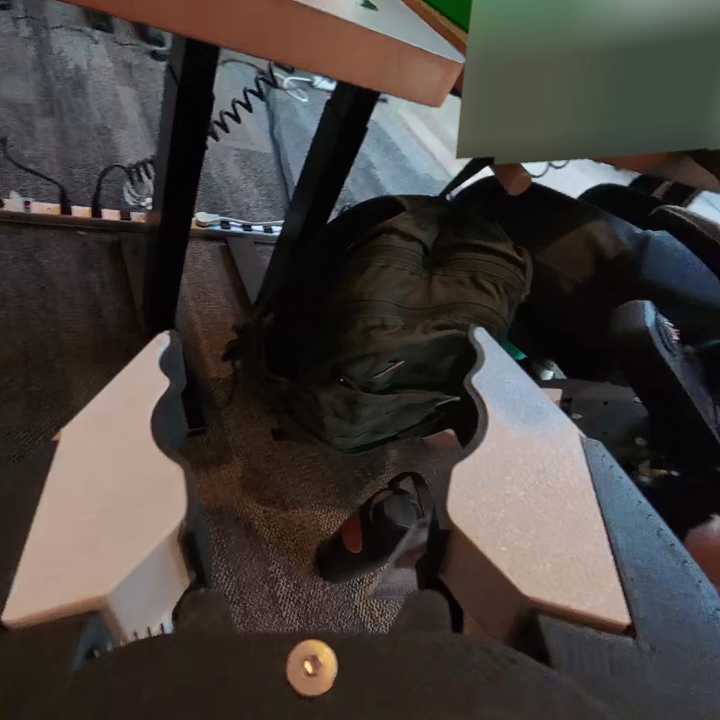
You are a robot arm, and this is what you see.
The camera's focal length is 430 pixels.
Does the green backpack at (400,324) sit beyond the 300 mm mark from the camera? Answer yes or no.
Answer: Yes
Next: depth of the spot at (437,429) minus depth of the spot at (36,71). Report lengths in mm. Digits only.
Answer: -555
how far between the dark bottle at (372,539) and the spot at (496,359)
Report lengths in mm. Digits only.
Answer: 556
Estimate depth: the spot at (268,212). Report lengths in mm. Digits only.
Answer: 1362
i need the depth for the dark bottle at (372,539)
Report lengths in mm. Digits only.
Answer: 609
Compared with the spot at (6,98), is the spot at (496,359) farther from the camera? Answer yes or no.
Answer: No
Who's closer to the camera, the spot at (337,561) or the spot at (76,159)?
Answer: spot at (337,561)
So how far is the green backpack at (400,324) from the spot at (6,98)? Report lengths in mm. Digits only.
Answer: 1433
